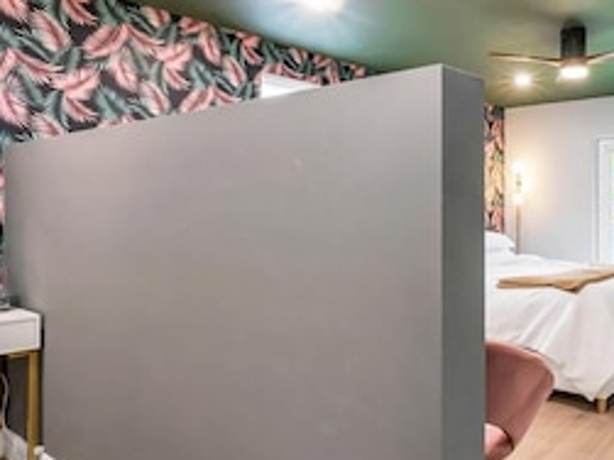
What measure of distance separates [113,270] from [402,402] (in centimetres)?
155

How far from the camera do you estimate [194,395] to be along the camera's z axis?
213 centimetres

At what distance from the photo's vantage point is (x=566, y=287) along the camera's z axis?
3433 millimetres

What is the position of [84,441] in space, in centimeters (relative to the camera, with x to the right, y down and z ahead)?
(-85, 86, 281)

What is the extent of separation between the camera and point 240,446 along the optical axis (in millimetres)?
1925

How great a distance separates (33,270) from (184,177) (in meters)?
1.43

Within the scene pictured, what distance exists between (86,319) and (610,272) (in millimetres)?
3237

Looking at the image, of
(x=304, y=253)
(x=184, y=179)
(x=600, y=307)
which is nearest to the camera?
(x=304, y=253)

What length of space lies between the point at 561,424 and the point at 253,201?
8.04 feet

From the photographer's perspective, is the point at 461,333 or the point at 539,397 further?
the point at 539,397

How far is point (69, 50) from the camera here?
3617mm

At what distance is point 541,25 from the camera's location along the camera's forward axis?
3.39 meters

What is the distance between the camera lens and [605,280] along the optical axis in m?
3.51

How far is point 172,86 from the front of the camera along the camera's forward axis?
158 inches

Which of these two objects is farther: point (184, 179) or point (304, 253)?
point (184, 179)

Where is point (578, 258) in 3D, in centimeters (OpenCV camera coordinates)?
(316, 34, 601)

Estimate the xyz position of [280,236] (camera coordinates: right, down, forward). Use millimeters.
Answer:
(-48, 8, 1734)

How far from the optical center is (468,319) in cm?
136

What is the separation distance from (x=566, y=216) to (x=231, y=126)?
209 inches

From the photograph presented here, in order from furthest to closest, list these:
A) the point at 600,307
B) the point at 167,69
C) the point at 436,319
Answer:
1. the point at 167,69
2. the point at 600,307
3. the point at 436,319

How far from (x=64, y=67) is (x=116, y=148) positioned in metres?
1.36

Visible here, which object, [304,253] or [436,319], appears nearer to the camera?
[436,319]

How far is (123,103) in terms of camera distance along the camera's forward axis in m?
3.83
